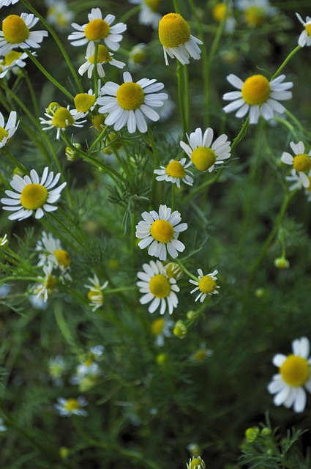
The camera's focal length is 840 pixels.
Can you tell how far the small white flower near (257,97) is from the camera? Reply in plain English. Maybe 251 mm.
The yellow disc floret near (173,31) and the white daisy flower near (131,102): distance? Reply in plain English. Around 26 mm, point to point.
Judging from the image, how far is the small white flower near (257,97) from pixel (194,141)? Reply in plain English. Around 26 mm.
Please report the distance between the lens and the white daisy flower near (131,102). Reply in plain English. It's 255 mm away.
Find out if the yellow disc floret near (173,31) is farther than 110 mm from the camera Yep.
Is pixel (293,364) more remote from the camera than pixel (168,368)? Nope.
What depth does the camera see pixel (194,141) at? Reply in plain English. About 264 mm.
